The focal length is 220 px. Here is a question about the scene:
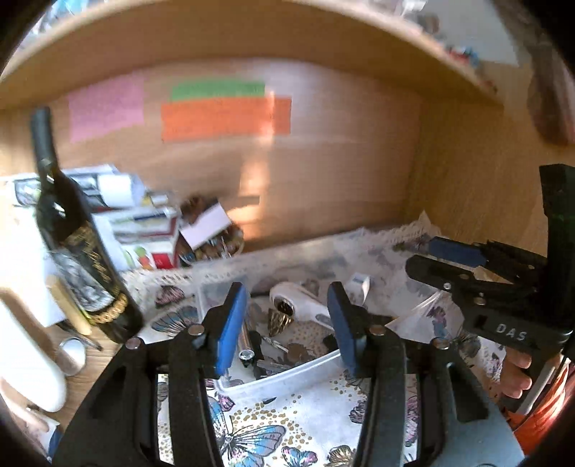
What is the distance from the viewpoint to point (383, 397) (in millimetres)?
44

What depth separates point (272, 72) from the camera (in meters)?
0.273

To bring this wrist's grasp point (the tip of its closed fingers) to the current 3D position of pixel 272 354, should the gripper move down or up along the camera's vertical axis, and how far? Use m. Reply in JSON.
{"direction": "down", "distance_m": 0.102}

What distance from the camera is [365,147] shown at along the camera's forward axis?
39.5cm

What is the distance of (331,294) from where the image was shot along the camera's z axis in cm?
11.3

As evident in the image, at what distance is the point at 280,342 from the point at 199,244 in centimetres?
17.6

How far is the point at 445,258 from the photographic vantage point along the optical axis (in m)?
0.163

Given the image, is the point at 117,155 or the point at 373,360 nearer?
the point at 373,360

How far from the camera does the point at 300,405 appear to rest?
168mm

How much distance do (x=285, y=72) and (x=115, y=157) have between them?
11.72 inches

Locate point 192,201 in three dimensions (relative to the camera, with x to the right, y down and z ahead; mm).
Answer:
(-145, -48, 311)

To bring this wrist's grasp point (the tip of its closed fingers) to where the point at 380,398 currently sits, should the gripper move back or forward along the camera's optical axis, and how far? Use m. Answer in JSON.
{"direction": "back", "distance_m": 0.087}

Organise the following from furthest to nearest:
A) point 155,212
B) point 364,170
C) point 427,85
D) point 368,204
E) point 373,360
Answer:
point 368,204 > point 364,170 > point 427,85 > point 155,212 > point 373,360

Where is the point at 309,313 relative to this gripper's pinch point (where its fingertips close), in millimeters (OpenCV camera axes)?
(26, 61, 118)

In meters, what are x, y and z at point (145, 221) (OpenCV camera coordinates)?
(-0.170, -0.013, 0.225)

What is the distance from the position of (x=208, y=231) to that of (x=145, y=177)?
5.61 inches

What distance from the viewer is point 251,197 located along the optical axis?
1.235ft

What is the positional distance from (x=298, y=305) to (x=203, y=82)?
1.089 feet

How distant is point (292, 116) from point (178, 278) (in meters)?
0.302

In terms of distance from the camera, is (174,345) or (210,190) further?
(210,190)

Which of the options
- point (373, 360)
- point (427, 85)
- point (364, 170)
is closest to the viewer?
point (373, 360)

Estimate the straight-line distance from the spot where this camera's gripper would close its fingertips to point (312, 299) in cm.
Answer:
13.1

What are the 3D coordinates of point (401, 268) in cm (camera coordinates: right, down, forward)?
(20.7, 6.4, 35.9)

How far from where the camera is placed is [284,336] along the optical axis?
0.242 meters

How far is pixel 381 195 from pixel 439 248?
32.9cm

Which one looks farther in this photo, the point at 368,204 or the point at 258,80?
the point at 368,204

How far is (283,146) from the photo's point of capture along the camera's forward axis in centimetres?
34.8
